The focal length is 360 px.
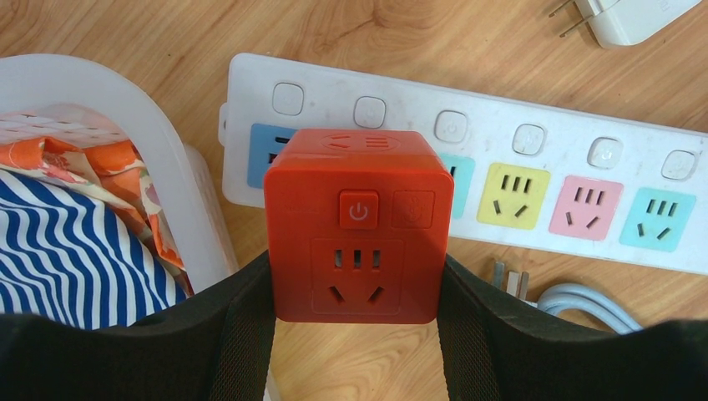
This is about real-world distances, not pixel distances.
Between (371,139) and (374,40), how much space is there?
0.275 feet

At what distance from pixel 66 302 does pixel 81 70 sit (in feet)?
0.471

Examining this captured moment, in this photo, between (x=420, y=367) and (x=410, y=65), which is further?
(x=420, y=367)

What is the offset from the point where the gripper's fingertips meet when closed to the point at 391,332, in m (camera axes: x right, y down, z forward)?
(0.023, 0.073, 0.106)

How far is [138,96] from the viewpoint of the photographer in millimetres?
109

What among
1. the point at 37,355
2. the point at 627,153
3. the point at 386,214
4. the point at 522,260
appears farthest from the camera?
the point at 522,260

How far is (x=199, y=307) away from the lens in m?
0.081

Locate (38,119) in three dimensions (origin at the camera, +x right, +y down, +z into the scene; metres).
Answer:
(-0.116, -0.031, 0.129)

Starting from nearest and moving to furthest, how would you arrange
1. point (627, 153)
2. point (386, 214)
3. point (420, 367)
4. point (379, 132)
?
point (386, 214) → point (379, 132) → point (627, 153) → point (420, 367)

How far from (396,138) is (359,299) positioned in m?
0.069

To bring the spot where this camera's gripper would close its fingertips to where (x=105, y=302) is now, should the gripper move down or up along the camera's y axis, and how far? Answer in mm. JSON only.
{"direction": "down", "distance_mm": 33}

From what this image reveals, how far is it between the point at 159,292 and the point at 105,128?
80 millimetres

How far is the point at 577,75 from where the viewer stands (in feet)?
0.675

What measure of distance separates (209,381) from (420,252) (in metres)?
0.068

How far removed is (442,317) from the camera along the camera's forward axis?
11.8 centimetres

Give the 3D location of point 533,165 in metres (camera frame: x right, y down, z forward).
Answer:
(0.092, -0.020, 0.190)

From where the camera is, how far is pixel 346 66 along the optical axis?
0.204 m

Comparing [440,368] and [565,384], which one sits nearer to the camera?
[565,384]

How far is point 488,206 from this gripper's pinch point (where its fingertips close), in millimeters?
87

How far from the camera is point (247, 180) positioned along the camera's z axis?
19.2 cm

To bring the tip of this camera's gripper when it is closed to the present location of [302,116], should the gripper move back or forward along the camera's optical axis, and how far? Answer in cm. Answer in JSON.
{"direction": "forward", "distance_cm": 3.4}

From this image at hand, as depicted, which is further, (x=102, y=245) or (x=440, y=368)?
(x=440, y=368)

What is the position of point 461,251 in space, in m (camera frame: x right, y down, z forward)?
(0.066, 0.031, 0.236)

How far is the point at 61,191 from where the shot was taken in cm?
16.0

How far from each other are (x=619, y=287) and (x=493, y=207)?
0.421ft

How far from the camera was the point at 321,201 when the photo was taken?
108 mm

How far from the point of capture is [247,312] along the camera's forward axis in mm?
92
